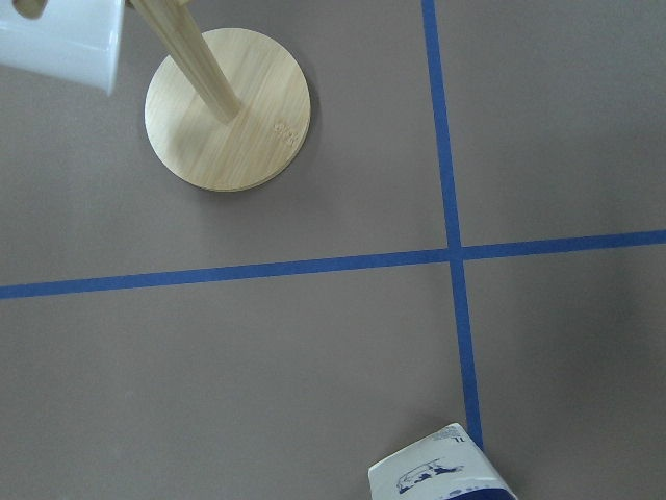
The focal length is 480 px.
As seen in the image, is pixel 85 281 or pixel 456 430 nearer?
pixel 456 430

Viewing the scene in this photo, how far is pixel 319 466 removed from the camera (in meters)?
0.346

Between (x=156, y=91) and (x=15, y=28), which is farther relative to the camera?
(x=156, y=91)

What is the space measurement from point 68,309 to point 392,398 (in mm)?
252

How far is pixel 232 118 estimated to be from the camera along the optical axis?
1.174 ft

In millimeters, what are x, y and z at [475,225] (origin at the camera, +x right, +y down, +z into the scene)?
(105, -20, 359)

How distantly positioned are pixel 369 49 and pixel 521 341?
9.77 inches

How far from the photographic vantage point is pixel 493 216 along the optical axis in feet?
1.177

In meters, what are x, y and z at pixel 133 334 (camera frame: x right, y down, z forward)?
(-0.149, 0.062, 0.361)

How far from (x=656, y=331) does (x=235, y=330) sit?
11.97 inches

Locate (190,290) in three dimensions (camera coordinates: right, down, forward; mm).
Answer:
(-107, 29, 362)

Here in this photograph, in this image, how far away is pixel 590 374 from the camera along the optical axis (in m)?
0.344

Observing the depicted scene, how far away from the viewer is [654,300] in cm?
34.7

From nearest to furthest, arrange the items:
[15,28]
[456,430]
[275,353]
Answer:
[15,28], [456,430], [275,353]

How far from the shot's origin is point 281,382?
352 millimetres

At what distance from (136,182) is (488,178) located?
0.880 ft

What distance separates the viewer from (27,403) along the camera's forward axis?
0.358 metres

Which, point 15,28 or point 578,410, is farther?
point 578,410

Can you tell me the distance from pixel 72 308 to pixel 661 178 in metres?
0.451

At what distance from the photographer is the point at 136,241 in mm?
368

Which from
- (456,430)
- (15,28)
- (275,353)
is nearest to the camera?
(15,28)

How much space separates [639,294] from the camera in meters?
0.348

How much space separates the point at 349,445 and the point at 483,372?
110 millimetres
